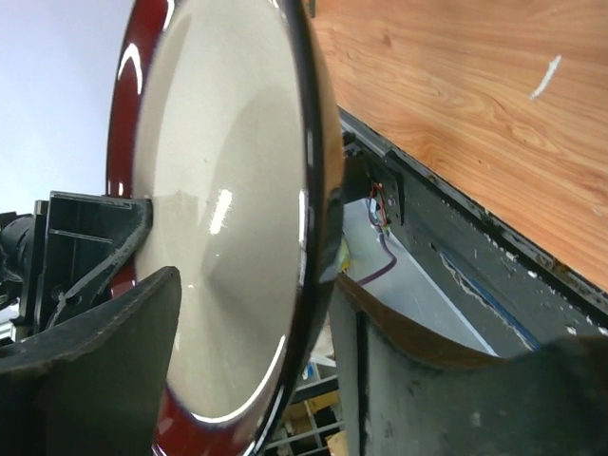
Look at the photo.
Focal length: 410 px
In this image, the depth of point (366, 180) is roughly 57.5 centimeters.
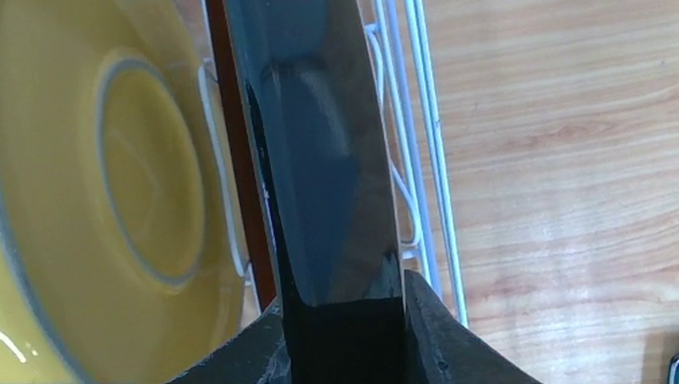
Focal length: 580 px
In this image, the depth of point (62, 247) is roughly 14.8 centimeters.
